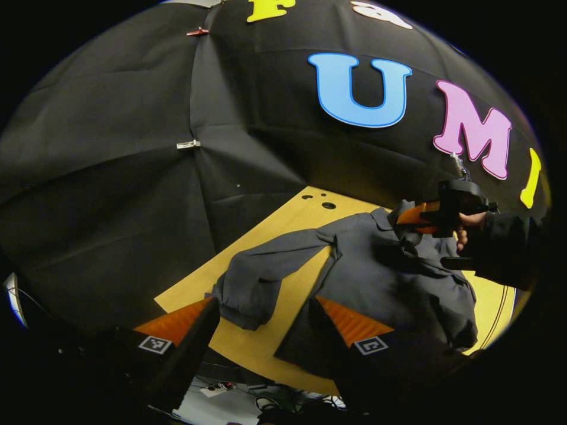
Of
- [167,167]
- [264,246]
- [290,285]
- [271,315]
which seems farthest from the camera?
[167,167]

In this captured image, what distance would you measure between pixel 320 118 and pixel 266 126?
8.90 inches

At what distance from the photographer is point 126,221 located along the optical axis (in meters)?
0.488

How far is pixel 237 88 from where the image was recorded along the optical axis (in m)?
0.588

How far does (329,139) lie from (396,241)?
43.5 cm

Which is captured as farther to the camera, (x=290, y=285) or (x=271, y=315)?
(x=290, y=285)

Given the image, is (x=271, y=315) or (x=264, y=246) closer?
(x=271, y=315)

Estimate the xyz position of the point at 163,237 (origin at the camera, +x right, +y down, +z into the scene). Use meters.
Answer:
(-0.464, 0.110, 0.624)

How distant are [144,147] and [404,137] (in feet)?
2.784

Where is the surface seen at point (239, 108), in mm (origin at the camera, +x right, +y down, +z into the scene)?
(-166, -480, 645)

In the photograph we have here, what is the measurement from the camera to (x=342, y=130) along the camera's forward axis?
1.834 feet

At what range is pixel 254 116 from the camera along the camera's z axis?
662mm

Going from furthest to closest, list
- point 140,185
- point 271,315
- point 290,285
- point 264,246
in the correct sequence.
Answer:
point 140,185 → point 264,246 → point 290,285 → point 271,315

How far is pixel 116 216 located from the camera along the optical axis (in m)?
0.451

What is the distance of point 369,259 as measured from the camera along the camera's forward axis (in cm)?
39.4

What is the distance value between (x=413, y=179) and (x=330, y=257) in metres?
0.446

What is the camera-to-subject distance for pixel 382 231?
19.84 inches

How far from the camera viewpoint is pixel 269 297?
30.9cm

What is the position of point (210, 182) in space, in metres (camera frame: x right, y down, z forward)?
(-0.297, -0.141, 0.725)

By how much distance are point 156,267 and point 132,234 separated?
0.645ft

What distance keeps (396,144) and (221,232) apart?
810 mm

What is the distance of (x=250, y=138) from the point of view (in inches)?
28.51

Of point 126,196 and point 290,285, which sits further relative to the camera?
point 126,196
